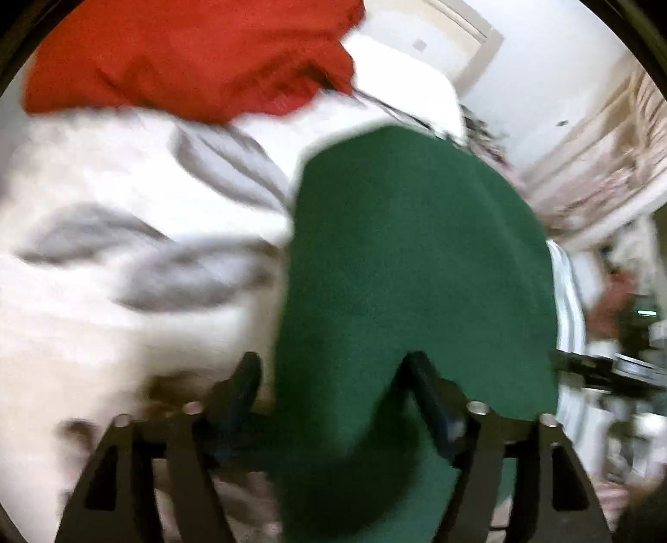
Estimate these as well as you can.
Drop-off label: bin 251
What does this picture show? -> It shows a robot-style gripper over a dark green cloth on a light, leaf-patterned surface, with a red cloth nearby.
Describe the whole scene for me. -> A black two-fingered gripper reaches toward a piece of dark green fabric lying on a pale cover with grey leaf shapes. A bright red cloth sits at the top left. More fabric and some blurry clutter can be seen on the right.
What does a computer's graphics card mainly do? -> It renders images for the display.
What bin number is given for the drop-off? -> The drop-off is bin 251.
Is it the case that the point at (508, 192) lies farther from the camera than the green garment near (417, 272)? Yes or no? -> Yes.
